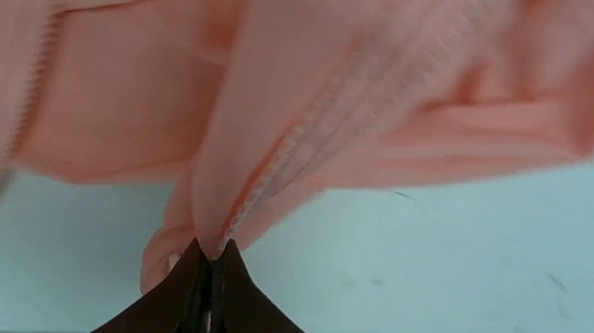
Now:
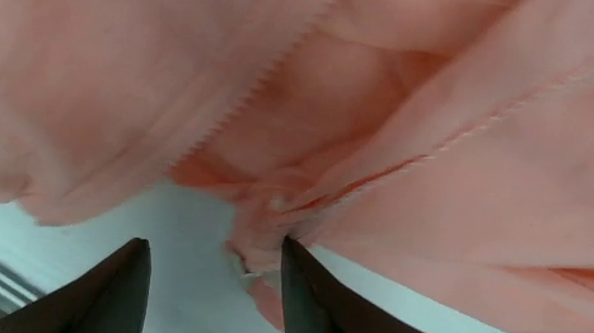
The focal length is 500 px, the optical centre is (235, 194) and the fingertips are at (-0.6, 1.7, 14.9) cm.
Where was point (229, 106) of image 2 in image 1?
[23, 91]
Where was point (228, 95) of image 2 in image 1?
[18, 84]
